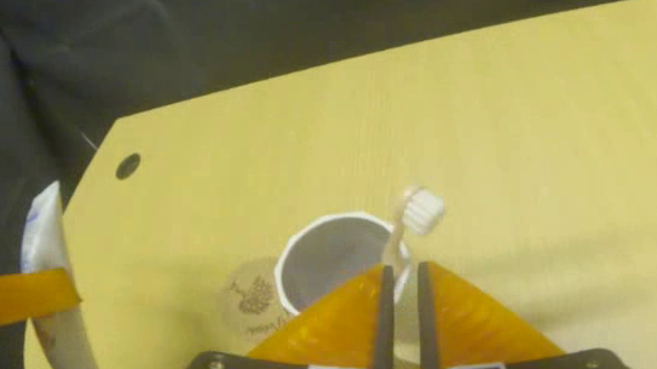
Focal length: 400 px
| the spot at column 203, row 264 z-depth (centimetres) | 37.5 |
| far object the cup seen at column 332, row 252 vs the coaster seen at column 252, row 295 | coaster |
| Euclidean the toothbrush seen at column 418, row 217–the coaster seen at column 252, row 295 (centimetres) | 22.7 |
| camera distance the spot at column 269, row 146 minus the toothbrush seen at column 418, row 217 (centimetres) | 31.3 |
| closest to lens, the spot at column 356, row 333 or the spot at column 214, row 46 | spot at column 356, row 333 |
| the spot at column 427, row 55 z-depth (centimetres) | 45.6 |
